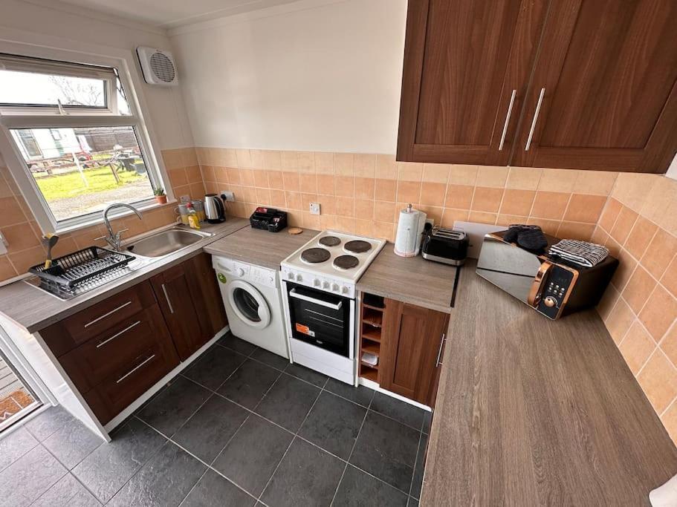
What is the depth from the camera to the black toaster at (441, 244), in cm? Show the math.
Edge pixels: (422, 242), (467, 250)
Real span across the line of sight: about 26.9 cm
Span in the image = sqrt((467 - 422)^2 + (250 - 242)^2) = 46 px
Focal length: about 270 px
Distance from the camera = focal length * real span / span in the image = 270 * 26.9 / 46 = 157.9 cm
